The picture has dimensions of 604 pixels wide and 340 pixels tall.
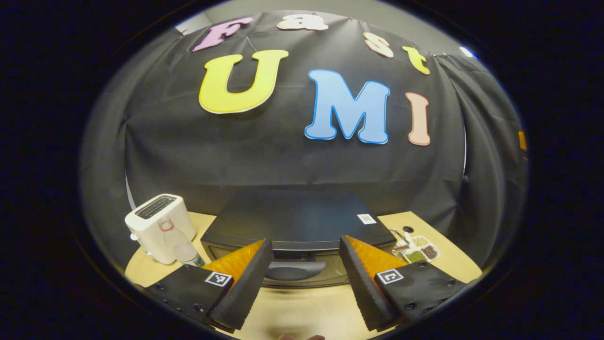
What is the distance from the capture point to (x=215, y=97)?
417mm

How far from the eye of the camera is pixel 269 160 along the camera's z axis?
513mm

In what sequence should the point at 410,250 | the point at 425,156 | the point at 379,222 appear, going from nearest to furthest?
the point at 379,222 → the point at 410,250 → the point at 425,156

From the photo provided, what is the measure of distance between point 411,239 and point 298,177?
20.31 inches

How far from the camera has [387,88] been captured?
0.479m

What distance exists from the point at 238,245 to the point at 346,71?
0.695 metres

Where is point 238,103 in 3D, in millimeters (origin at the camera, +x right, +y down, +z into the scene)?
(-221, -276, 437)

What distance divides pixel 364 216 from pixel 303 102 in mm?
445

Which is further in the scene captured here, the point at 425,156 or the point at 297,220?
the point at 425,156

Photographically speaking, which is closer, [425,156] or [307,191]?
[307,191]

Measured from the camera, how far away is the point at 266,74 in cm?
41.9

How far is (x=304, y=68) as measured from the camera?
43.4cm

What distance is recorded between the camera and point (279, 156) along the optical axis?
0.514 metres

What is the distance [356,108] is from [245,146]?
0.436 m

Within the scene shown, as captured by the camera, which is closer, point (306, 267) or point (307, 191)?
point (306, 267)

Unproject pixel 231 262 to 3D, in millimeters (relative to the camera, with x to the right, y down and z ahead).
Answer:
(-55, 79, 89)

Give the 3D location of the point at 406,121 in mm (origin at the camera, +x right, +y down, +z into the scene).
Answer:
(471, -266, 527)

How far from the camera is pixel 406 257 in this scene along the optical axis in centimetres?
31.2

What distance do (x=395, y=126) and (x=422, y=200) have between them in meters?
0.519

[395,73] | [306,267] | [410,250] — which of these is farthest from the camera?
[395,73]

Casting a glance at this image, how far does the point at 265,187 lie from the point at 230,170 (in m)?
0.148

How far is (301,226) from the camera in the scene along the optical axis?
261 mm

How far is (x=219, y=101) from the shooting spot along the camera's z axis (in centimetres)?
42.4
